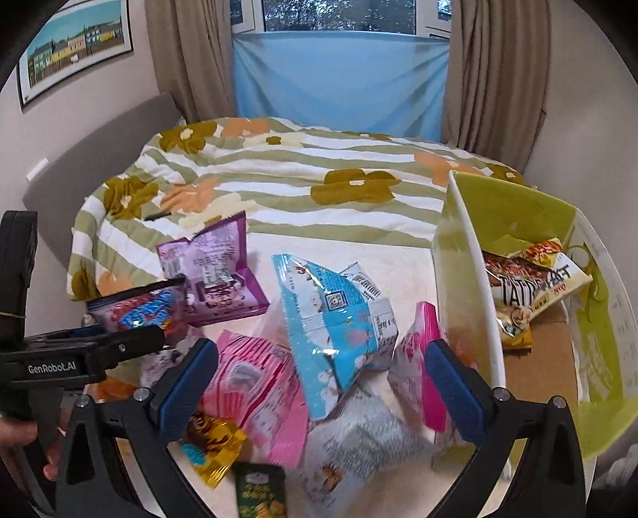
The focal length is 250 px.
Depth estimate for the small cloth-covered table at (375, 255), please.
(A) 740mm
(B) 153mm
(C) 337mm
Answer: C
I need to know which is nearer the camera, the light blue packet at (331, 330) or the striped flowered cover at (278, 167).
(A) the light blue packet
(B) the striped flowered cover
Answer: A
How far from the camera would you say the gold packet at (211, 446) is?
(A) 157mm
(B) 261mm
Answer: A
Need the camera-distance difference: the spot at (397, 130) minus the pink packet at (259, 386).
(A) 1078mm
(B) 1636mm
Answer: A
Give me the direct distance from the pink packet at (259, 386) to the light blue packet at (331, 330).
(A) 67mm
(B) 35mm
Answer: A
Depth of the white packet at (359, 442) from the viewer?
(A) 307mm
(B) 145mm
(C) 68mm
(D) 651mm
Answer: B
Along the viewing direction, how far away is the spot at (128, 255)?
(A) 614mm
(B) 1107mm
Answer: A
